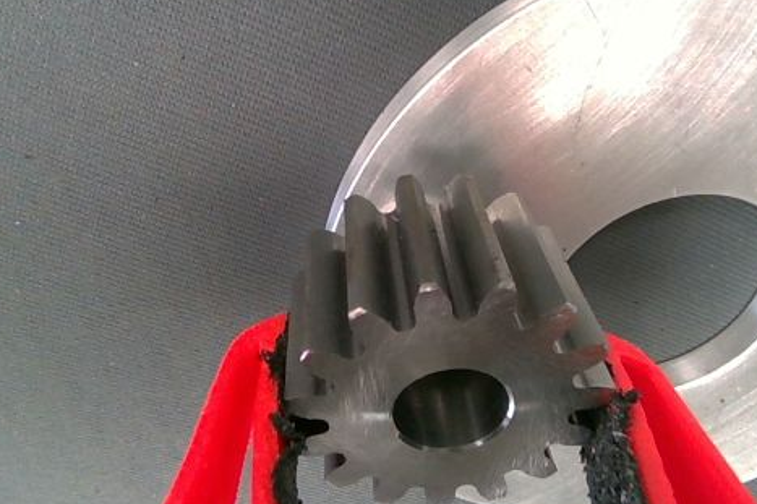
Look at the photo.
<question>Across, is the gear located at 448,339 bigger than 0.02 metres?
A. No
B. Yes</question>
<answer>B</answer>
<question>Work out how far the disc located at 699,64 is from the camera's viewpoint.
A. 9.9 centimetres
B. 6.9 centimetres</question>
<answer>A</answer>
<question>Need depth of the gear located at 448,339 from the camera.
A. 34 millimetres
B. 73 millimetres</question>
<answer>B</answer>
